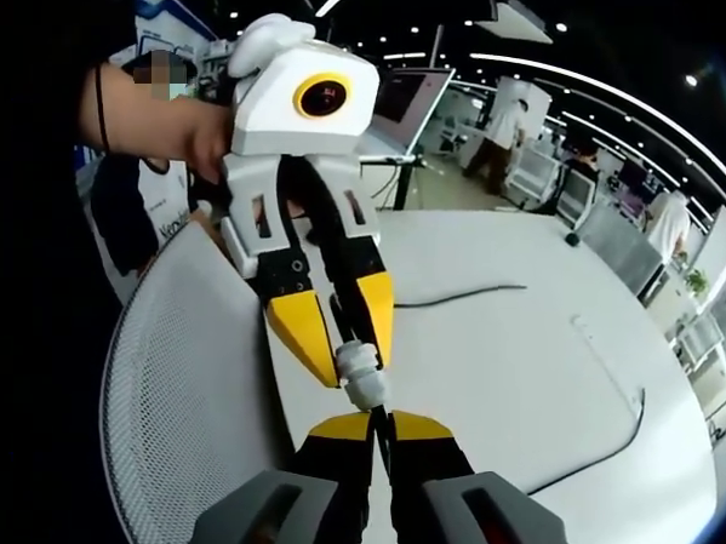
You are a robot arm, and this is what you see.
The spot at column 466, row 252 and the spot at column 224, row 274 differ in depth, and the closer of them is the spot at column 224, row 274.
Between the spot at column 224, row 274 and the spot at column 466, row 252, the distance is 479 millimetres.
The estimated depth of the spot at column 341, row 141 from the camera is 138 millimetres.
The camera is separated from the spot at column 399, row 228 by 575 millimetres.
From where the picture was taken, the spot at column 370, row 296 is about 133 millimetres away.
